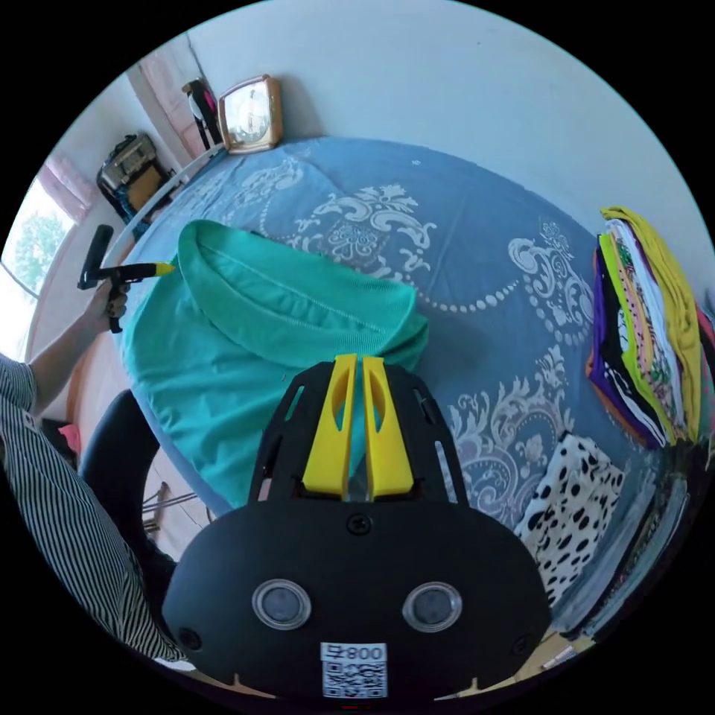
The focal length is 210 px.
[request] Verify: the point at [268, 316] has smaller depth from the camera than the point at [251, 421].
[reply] no
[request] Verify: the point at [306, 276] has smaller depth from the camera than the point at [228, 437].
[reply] no
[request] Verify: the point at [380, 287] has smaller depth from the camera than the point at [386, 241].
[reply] yes
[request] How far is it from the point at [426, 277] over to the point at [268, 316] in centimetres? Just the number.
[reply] 33.1
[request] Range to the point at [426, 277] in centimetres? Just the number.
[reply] 39.6
